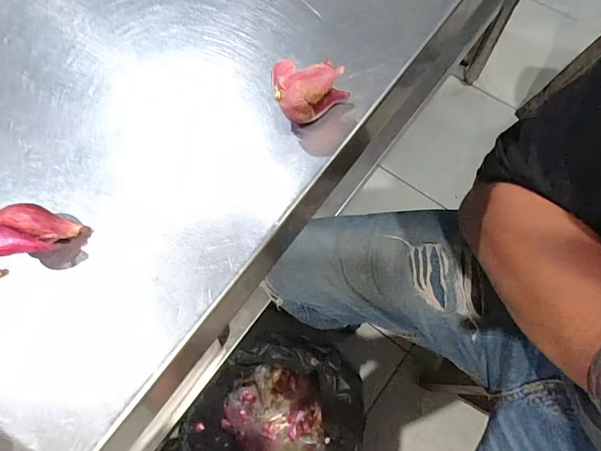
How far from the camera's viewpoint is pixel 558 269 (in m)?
0.239

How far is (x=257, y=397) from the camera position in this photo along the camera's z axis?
2.583 ft

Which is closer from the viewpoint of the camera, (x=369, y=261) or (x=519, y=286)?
(x=519, y=286)

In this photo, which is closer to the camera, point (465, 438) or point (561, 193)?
point (561, 193)

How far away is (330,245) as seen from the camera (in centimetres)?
48.9

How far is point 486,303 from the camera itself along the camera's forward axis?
1.491 ft

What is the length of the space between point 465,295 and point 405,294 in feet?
0.234

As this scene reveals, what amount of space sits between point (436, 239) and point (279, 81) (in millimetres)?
334

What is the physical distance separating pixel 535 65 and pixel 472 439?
1.106 meters

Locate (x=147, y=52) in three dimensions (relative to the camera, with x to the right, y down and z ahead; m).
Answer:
(-0.226, -0.255, 0.585)

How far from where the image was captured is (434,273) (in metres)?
0.462

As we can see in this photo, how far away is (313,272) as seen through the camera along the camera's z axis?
49.3cm

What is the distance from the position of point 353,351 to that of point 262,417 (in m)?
0.315

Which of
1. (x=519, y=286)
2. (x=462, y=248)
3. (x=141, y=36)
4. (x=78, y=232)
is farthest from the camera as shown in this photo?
(x=141, y=36)

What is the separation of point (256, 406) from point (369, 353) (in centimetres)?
33.9

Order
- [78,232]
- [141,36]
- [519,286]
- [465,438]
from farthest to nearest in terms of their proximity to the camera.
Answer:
1. [465,438]
2. [141,36]
3. [519,286]
4. [78,232]

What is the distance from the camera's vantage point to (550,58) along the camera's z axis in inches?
46.62

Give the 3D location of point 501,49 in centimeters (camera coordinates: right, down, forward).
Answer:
(63.6, -55.4, 121.0)

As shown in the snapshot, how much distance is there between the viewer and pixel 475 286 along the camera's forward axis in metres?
0.453

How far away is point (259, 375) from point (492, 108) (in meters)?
1.051

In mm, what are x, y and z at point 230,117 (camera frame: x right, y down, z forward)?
(-126, -194, 706)

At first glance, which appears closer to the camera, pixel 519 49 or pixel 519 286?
pixel 519 286

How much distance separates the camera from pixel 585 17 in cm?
123.2
